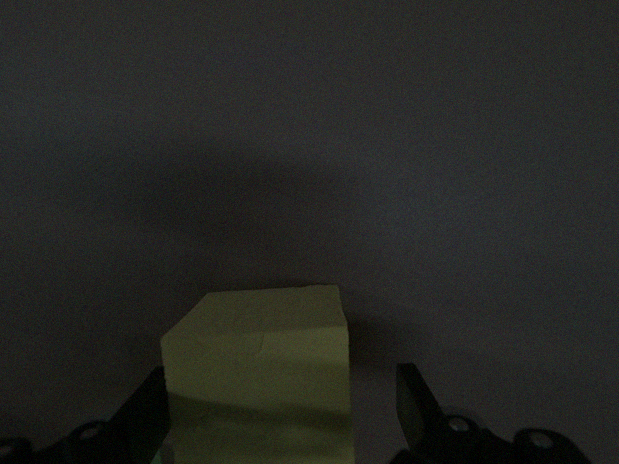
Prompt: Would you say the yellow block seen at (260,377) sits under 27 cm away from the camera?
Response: yes

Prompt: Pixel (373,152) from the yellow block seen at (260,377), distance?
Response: The distance of pixel (373,152) from the yellow block seen at (260,377) is about 11.0 cm.

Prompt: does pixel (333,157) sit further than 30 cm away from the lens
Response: no

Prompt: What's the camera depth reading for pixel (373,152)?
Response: Pixel (373,152) lies at roughly 17.4 cm from the camera.

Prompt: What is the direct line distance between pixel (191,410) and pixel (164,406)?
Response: Pixel (164,406) lies at a distance from pixel (191,410) of about 1.8 cm.

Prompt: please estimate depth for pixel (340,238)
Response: In this image, the depth of pixel (340,238) is roughly 17.8 cm.

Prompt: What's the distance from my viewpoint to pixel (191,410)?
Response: The z-distance from the camera to pixel (191,410) is 12.3 cm.

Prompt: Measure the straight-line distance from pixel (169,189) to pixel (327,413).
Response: Measured in 3D, the distance from pixel (169,189) to pixel (327,413) is 12.1 cm.

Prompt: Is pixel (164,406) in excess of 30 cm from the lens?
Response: no

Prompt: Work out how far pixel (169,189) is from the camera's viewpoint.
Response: The picture puts pixel (169,189) at a depth of 17.7 cm.

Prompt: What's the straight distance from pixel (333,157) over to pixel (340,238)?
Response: A string stretched from pixel (333,157) to pixel (340,238) would measure 3.8 cm.

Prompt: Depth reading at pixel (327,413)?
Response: The z-distance from the camera to pixel (327,413) is 12.2 cm.

